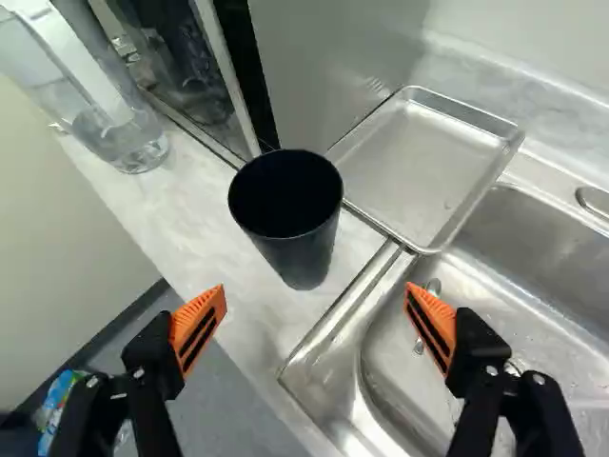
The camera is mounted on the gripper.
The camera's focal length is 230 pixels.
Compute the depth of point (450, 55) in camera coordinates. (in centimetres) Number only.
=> 40.9
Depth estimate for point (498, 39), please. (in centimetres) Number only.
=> 36.4
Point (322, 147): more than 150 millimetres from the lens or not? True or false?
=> True.
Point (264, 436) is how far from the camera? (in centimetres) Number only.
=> 85.1
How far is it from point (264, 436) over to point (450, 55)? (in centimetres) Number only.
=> 125.3
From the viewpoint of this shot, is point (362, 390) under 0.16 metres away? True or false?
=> False.
